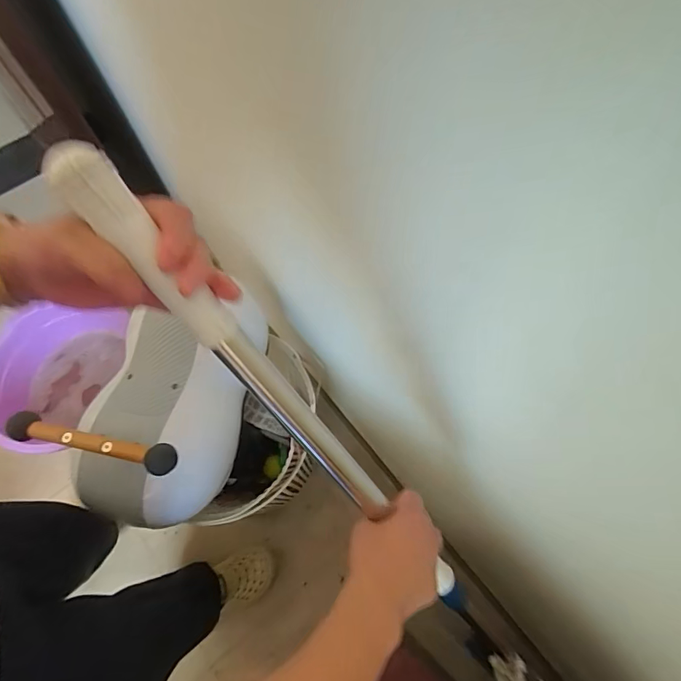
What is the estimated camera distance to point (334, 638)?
29.8cm

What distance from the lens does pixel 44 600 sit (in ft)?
1.777

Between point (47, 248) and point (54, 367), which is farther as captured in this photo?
point (54, 367)

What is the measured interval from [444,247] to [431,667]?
575mm

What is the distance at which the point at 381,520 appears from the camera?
38.4cm

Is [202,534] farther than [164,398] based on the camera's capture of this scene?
Yes

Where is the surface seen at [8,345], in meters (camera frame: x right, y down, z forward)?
(-0.905, 0.014, 1.160)

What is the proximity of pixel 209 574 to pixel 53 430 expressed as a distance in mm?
553

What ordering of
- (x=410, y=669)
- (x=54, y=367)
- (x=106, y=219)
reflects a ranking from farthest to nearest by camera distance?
1. (x=54, y=367)
2. (x=410, y=669)
3. (x=106, y=219)

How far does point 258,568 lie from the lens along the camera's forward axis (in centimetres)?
100.5

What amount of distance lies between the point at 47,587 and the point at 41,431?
206 mm

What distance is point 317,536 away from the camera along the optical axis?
42.98 inches

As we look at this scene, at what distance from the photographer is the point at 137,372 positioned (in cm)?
66.3

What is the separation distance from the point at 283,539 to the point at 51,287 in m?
1.003

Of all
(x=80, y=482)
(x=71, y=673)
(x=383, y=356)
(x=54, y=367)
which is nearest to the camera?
(x=71, y=673)

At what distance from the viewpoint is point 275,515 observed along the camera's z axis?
1.119 meters

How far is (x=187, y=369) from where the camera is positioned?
2.191ft

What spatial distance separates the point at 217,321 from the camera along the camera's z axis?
10.78 inches

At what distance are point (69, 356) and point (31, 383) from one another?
11.8 cm

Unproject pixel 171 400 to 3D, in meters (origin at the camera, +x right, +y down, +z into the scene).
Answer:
(-0.257, 0.091, 0.648)

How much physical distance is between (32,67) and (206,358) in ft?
1.986

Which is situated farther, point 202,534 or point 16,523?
point 202,534

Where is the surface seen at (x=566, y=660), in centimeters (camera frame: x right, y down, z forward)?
(42.7, 60.3, 80.1)
